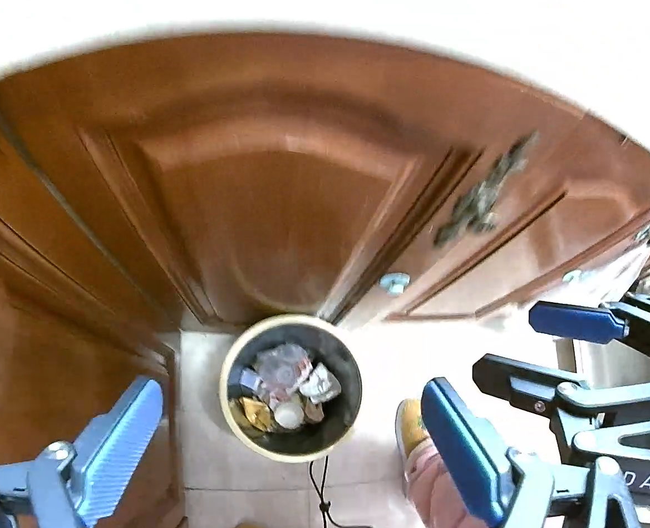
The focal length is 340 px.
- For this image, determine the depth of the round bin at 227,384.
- Around 49.9 centimetres
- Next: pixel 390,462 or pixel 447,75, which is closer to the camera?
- Pixel 447,75
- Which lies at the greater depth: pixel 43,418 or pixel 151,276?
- Pixel 151,276
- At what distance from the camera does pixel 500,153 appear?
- Around 20.1 centimetres
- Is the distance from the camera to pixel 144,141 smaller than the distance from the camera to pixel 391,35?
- No
